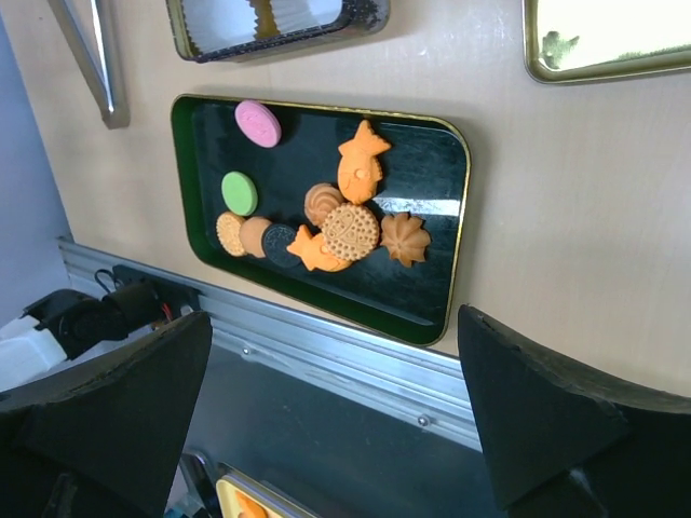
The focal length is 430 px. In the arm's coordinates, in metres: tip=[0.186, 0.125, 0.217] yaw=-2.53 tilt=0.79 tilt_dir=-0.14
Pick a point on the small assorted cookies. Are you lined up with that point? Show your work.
Small assorted cookies: at (351, 230)
Where the gripper would land if lowered straight down: (505, 206)
Offset right in the image ≈ -0.114 m
Offset up in the image ≈ -0.031 m
Image right, in the arm's axes = (cos(yaw), sin(yaw)) = (cos(-2.53), sin(-2.53)) = (-0.819, -0.574)
Image up, in the arm's axes = (-sin(yaw), cos(yaw)) = (0.574, -0.819)
Move = offset right × image right + offset up × image up = -0.114 × (-0.819, -0.574) + (-0.031) × (0.574, -0.819) = (0.076, 0.091) m
Target = tip + move = (0.186, 0.125) + (0.076, 0.091) = (0.262, 0.216) m
Distance to move = √(0.076² + 0.091²) = 0.119 m
Lined up (within 0.02 m)? 0.119 ≥ 0.02, so no
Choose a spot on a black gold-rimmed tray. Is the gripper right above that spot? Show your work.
Black gold-rimmed tray: at (431, 173)
Where the gripper would land if lowered straight down: (505, 206)
Offset right in the image ≈ -0.054 m
Offset up in the image ≈ 0.018 m
Image right, in the arm's axes = (cos(yaw), sin(yaw)) = (cos(-2.53), sin(-2.53)) = (-0.819, -0.574)
Image up, in the arm's axes = (-sin(yaw), cos(yaw)) = (0.574, -0.819)
Move = offset right × image right + offset up × image up = -0.054 × (-0.819, -0.574) + 0.018 × (0.574, -0.819) = (0.055, 0.016) m
Target = tip + move = (0.186, 0.125) + (0.055, 0.016) = (0.241, 0.141) m
Distance to move = √(0.055² + 0.016²) = 0.057 m
Lined up (within 0.02 m)? 0.057 ≥ 0.02, so no
